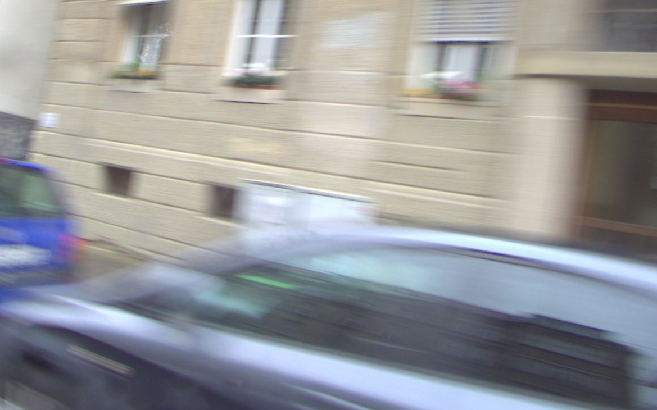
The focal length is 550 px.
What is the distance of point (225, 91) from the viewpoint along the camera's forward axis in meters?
7.55

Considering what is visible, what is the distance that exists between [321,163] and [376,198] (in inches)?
33.1

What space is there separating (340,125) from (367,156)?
0.53m

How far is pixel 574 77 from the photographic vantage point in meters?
5.62

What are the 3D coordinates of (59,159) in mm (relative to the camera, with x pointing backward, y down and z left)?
(-8898, -724, 4535)

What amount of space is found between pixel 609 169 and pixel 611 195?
0.25 m

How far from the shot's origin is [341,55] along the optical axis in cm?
684

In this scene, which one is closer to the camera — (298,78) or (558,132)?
(558,132)

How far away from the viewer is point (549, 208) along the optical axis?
5705 mm

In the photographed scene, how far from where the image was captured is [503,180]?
19.7 ft

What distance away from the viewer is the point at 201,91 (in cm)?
779

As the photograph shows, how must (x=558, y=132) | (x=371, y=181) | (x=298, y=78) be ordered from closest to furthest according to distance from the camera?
(x=558, y=132) < (x=371, y=181) < (x=298, y=78)

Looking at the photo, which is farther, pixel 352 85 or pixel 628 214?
pixel 352 85

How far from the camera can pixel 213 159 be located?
7.55 metres

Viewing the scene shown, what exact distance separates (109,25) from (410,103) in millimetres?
5315

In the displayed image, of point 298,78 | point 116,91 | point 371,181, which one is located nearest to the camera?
point 371,181

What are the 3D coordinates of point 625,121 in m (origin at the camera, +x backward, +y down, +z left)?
(-5.88, -0.81, -2.94)

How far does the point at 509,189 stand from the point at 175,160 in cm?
449

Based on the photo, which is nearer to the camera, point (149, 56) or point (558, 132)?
point (558, 132)

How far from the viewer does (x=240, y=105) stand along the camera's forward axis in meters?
7.46

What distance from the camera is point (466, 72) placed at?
6.53 metres

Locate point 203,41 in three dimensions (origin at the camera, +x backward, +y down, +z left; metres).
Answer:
(-7.84, -2.28, 1.81)

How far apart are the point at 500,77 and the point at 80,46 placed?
6.67 metres
